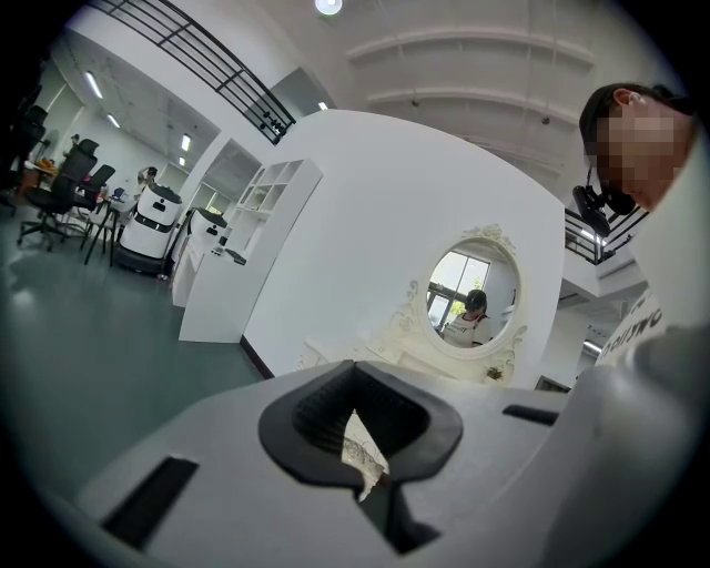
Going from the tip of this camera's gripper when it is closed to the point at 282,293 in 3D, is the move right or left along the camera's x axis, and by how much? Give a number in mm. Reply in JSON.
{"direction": "left", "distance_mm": 593}

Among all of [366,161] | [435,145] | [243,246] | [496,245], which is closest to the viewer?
[496,245]

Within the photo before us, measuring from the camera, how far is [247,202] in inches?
63.36

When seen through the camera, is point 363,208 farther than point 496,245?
Yes

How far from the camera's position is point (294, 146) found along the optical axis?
209.8cm

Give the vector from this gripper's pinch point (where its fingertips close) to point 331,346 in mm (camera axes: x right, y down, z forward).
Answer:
(-147, 348, 877)

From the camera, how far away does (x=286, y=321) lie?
120.9 cm

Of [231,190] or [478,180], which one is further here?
[231,190]

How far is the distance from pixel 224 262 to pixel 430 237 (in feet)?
4.79

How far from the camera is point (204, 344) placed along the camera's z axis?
1.09 m

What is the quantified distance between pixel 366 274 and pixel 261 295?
1.05 metres

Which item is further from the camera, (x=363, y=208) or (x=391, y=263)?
(x=363, y=208)

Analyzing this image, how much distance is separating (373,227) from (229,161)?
146.23 inches

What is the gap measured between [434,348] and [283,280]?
1.20m

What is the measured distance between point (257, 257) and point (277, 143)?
2.83 metres

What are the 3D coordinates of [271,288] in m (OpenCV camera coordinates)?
(-0.730, 0.064, 1.393)

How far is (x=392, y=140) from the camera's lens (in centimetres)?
123.7

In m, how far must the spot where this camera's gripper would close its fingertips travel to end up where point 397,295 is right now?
0.81

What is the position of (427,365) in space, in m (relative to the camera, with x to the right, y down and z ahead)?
(0.351, 0.398, 0.708)

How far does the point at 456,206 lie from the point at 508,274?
0.48 m

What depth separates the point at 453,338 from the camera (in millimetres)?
729

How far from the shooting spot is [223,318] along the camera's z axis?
123.4 centimetres

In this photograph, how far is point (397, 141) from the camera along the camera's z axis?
1204 millimetres

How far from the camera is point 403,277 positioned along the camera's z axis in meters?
0.90

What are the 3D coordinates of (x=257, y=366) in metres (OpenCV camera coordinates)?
(-0.832, 0.739, 1.247)

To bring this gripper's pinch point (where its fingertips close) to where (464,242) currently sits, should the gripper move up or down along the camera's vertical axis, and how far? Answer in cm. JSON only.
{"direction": "up", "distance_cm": 26.5}

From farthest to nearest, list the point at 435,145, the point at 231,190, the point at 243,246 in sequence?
the point at 231,190, the point at 243,246, the point at 435,145
